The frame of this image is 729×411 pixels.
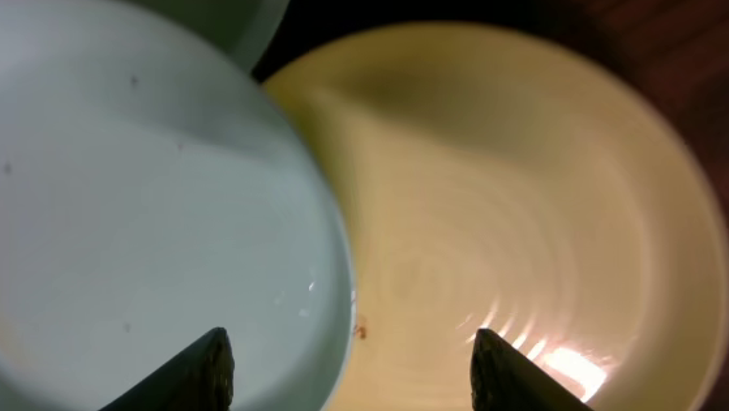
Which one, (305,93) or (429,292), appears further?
(429,292)

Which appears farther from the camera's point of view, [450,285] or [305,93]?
[450,285]

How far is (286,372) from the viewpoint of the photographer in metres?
0.18

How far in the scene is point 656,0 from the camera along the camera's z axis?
15.3 centimetres

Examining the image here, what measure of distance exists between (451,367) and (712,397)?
0.12m

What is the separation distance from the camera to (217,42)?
0.511ft

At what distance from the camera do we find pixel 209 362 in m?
0.08

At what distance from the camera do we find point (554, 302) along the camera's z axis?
17.3 centimetres

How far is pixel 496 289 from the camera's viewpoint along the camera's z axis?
0.567ft

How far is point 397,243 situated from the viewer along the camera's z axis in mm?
171

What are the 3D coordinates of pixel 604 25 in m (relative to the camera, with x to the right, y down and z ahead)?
(0.086, -0.065, 0.156)

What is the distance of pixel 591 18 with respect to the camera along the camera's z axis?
6.11 inches

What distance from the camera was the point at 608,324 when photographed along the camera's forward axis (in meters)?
0.17

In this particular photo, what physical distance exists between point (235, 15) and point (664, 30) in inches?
6.11

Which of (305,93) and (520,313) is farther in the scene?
(520,313)

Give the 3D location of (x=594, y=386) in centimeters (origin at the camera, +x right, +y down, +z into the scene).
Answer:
(9.7, 7.7, 18.0)

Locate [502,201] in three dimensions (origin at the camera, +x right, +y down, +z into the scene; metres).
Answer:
(0.052, -0.001, 0.162)

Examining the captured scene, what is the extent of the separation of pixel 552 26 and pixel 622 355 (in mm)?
133

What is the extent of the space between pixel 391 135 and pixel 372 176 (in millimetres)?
18
